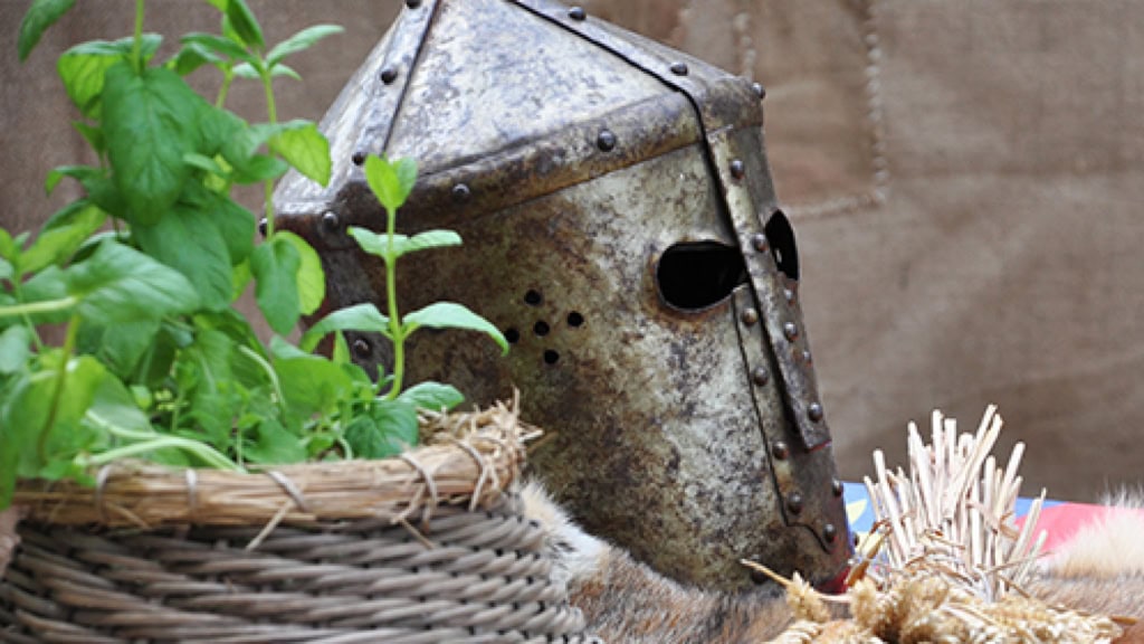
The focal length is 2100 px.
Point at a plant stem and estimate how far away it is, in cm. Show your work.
Position in the image: (392, 306)
Edges: (388, 210), (394, 398)
Apparent size = √((394 − 388)² + (398 − 210)²) = 188 px
True size ≈ 8.8 cm
Depth = focal length × true size / apparent size = 2100 × 8.8 / 188 = 98.3 cm
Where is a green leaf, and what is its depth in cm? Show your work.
Position in the image: (150, 136)
Edges: (146, 69), (152, 224)
Apparent size = √((152 − 146)² + (224 − 69)²) = 155 px
True size ≈ 6.4 cm
Depth = focal length × true size / apparent size = 2100 × 6.4 / 155 = 86.7 cm
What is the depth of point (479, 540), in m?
0.912
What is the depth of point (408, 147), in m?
1.436
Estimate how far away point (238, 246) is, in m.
0.916
